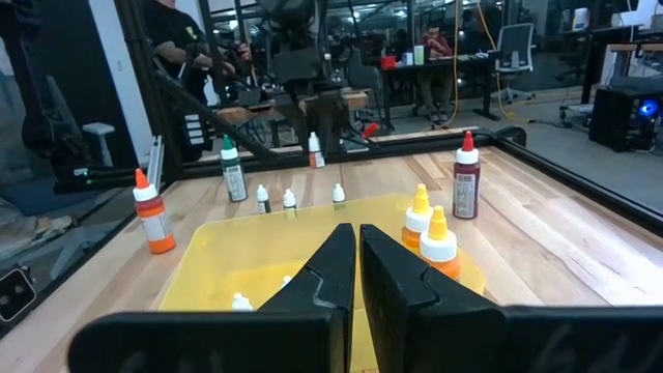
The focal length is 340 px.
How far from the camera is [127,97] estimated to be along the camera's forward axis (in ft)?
10.901

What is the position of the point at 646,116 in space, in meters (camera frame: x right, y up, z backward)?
(2.676, 0.588, -2.829)

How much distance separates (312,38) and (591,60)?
4.544 meters

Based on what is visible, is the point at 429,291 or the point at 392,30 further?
the point at 392,30

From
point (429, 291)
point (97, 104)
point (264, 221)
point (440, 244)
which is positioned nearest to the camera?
point (429, 291)

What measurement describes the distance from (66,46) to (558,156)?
4478 mm

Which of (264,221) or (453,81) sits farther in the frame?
(453,81)

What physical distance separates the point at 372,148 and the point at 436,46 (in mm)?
3674

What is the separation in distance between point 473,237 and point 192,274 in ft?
1.086

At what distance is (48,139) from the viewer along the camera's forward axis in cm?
70.1

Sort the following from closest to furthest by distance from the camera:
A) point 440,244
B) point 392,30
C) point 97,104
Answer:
1. point 440,244
2. point 97,104
3. point 392,30

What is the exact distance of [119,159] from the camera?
3.330 metres

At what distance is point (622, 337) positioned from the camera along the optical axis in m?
0.035

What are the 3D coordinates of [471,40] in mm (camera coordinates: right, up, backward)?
(1739, 1789, -4134)

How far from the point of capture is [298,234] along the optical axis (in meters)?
0.408

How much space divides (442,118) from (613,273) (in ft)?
14.676

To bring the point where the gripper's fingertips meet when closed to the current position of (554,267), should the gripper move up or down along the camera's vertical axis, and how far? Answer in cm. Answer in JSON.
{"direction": "down", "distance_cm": 6.8}

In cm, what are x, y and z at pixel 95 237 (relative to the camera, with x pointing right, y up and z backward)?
(-150.8, -33.2, -214.7)

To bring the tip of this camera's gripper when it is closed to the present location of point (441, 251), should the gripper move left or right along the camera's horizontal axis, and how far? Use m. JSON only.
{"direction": "right", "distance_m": 0.071}

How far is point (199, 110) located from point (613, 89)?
370.7 cm

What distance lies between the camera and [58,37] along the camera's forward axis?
2.901 meters

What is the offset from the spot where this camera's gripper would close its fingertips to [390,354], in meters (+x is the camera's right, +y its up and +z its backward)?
(0.003, -0.019, 0.035)

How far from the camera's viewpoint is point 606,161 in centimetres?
281.2

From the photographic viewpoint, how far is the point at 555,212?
0.459m

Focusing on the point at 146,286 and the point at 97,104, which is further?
the point at 97,104

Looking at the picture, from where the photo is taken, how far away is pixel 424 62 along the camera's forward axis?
3823 mm

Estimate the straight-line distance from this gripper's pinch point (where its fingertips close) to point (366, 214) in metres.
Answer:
0.305
